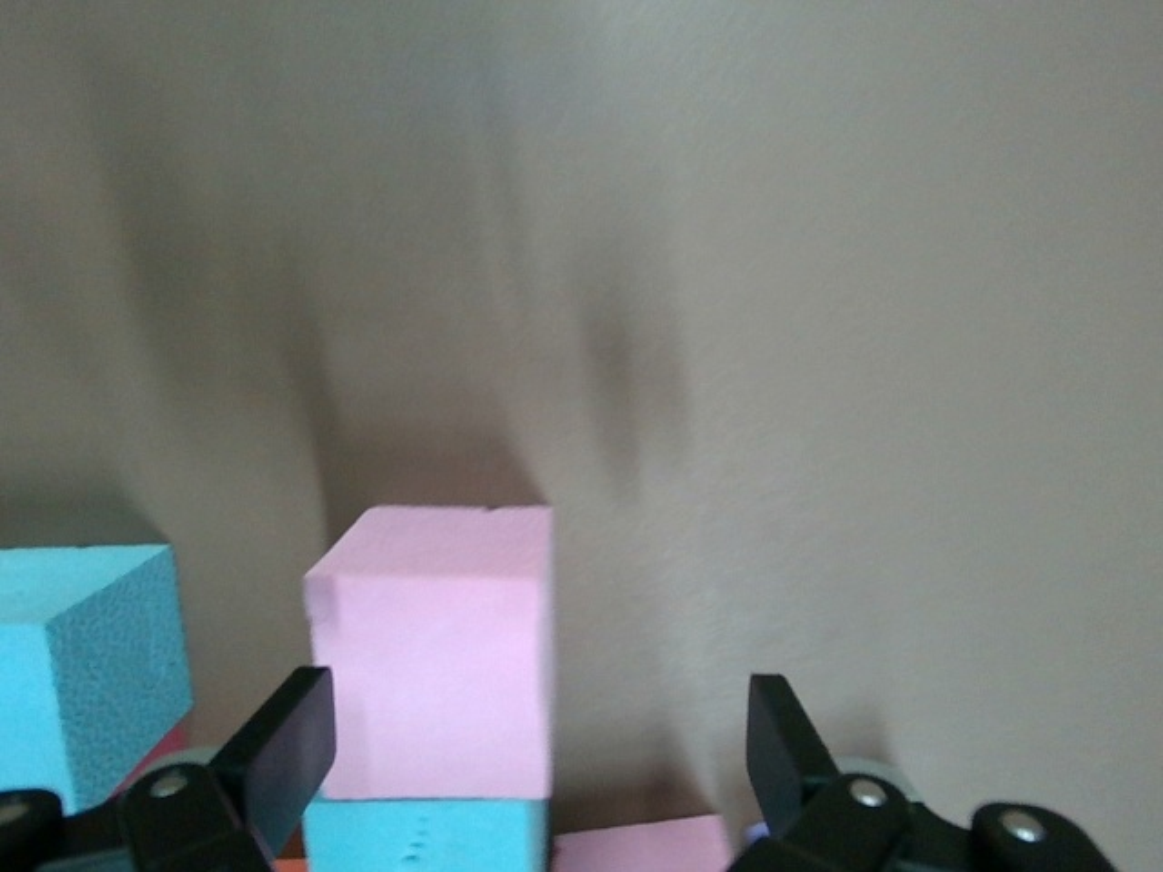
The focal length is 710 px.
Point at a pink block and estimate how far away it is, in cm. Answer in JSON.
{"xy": [429, 616], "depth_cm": 17.3}
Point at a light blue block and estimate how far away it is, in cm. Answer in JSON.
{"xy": [95, 673], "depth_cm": 19.2}
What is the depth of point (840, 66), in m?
0.206
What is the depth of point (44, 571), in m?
0.209
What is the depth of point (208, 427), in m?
0.224
